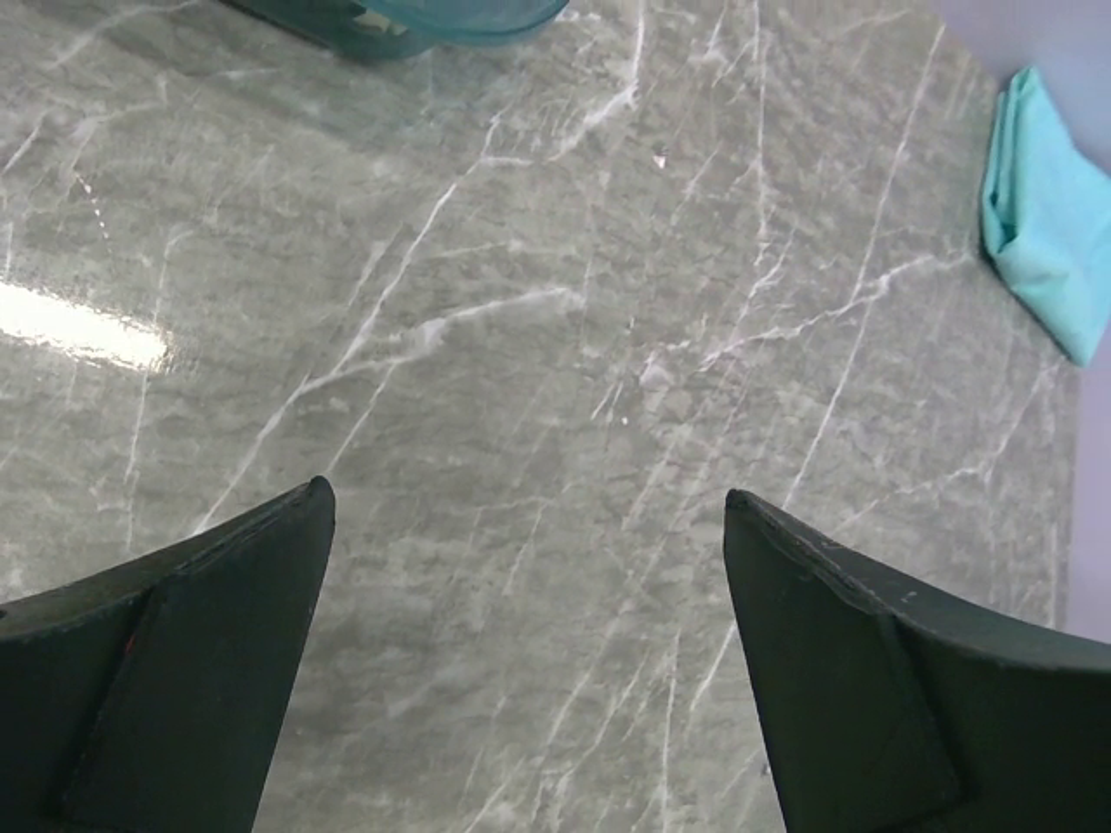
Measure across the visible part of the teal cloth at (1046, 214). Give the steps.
True size ≈ 22.4 cm
Opposite edges: (1046, 91), (1046, 327)
Apparent size = 327 − 91 = 236 px
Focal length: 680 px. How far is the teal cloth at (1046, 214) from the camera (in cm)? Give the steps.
Distance = focal length × true size / apparent size = 680 × 22.4 / 236 = 64.5 cm
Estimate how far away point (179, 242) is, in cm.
26.3
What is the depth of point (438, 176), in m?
0.325
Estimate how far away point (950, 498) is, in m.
0.563
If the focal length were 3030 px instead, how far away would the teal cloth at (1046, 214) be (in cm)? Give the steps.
Distance = focal length × true size / apparent size = 3030 × 22.4 / 236 = 287.6 cm
